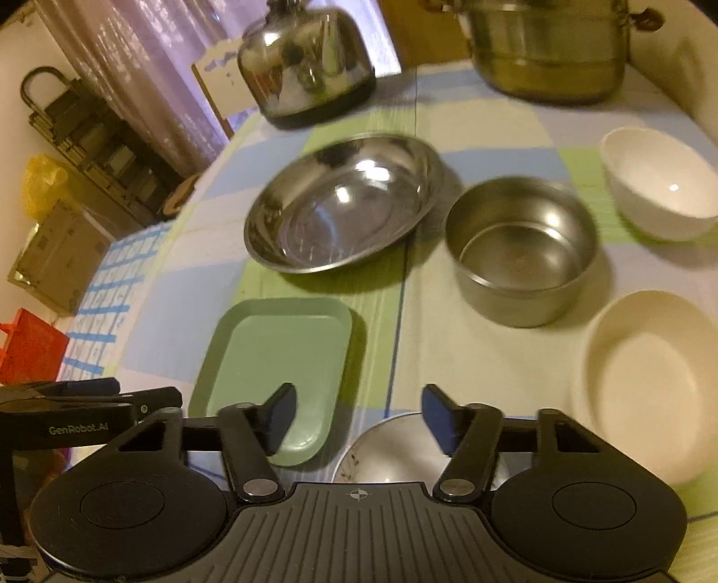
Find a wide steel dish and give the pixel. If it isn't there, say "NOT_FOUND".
(345, 202)

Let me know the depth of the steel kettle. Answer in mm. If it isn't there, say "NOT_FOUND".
The camera is 422 mm from the steel kettle.

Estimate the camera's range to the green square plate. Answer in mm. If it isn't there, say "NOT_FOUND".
Depth: 271 mm.

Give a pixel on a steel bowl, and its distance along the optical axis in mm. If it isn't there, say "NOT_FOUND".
(520, 250), 243 mm

